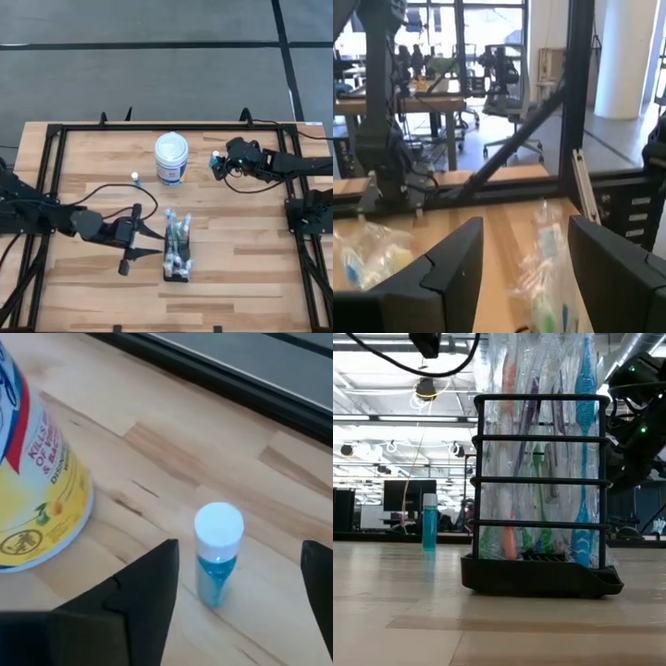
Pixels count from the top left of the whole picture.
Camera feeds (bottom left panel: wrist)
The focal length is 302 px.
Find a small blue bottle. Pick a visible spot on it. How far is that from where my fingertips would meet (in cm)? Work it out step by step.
Where the fingertips would meet: at (241, 551), depth: about 10.9 cm
Small blue bottle: at (218, 550), depth: about 13.3 cm
Forward = object depth - fingertip depth = 13.3 - 10.9 = 2.4 cm
Right of the fingertips: about -0.8 cm
Down from the fingertips: about 0.4 cm
Straight-line distance = sqrt(forward^2 + right^2 + down^2) = sqrt(2.4^2 + (-0.8)^2 + 0.4^2) = 2.6 cm
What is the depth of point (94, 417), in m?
0.290
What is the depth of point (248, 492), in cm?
24.5
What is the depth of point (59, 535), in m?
0.208
